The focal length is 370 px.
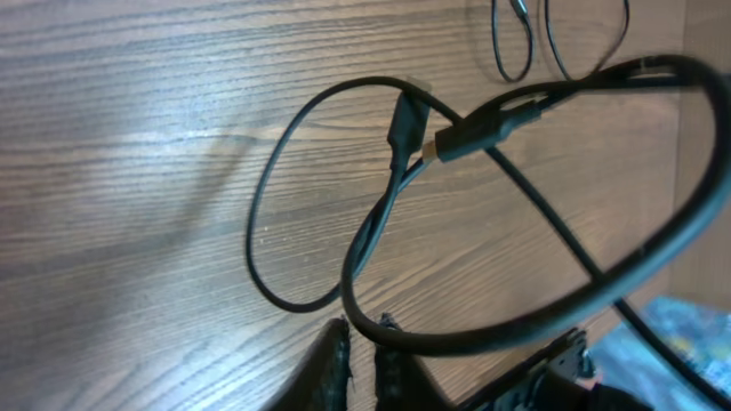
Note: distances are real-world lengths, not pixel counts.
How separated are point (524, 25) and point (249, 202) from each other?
1.341ft

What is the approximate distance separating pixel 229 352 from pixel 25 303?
0.455 ft

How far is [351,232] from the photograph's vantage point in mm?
359

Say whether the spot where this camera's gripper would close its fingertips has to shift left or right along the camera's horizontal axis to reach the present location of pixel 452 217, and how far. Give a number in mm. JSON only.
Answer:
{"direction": "right", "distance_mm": 101}

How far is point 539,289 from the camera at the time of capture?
553 mm

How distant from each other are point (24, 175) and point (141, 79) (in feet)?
0.300

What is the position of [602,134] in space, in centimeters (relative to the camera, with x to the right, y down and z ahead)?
(38.8, -11.8, 60.5)

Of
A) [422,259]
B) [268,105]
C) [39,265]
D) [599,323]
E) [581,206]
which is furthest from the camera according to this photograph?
[599,323]

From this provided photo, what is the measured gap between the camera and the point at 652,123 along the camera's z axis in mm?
709

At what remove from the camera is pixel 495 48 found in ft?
1.362

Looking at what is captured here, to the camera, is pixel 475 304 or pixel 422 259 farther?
pixel 475 304

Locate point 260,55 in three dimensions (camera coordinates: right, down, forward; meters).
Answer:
(-0.084, -0.120, 0.294)

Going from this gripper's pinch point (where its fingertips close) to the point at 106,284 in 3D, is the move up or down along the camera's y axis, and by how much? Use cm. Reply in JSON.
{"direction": "down", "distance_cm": 2.1}

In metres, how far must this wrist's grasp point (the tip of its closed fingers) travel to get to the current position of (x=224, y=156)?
0.233

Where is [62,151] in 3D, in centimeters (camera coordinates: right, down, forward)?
(-19.3, -3.5, 23.3)

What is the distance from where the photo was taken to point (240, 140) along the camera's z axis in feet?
0.960

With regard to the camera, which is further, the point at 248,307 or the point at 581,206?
the point at 581,206

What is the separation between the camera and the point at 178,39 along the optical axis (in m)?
0.262

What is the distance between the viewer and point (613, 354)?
37.84 inches

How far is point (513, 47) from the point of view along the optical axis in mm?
460

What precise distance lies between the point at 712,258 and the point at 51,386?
108.9 cm

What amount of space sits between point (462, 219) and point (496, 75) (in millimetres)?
180

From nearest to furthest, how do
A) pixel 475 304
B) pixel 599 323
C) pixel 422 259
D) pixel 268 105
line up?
pixel 268 105
pixel 422 259
pixel 475 304
pixel 599 323

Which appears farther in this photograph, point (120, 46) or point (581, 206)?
point (581, 206)

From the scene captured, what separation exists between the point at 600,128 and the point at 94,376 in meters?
0.708

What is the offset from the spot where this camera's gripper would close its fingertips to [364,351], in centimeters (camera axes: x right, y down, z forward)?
(-0.1, 11.6, 28.8)

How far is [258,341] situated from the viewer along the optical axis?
0.319 m
